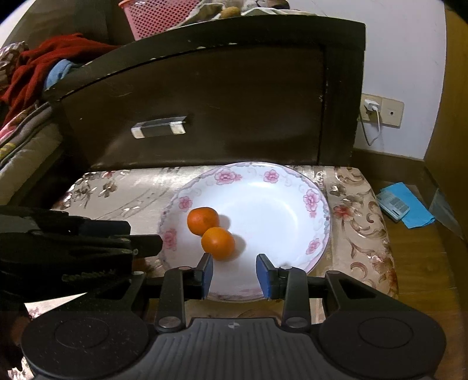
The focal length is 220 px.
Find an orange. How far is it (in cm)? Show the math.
Position in the image: (202, 218)
Edges: (188, 228), (215, 211)
Size in the image = sqrt((215 - 188)**2 + (228 - 211)**2) = 32 px
Actual size ~ 3.5 cm
Distance = focal length * actual size / size in the image = 220 * 3.5 / 32 = 24.1 cm
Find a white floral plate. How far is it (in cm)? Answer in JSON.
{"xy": [275, 212], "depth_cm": 24.8}
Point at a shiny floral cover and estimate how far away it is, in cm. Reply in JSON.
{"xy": [135, 195], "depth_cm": 32.6}
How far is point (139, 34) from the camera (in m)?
0.356
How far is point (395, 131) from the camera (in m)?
0.550
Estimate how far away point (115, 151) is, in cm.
35.2
